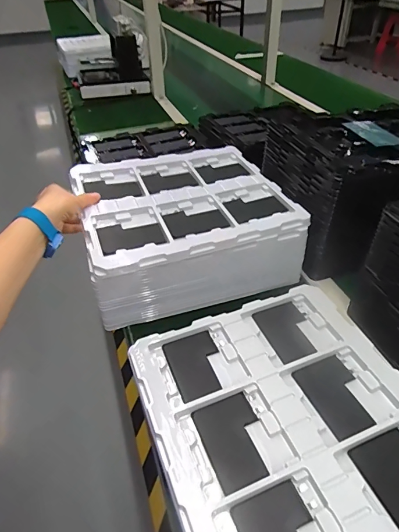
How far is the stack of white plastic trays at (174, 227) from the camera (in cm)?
63.7
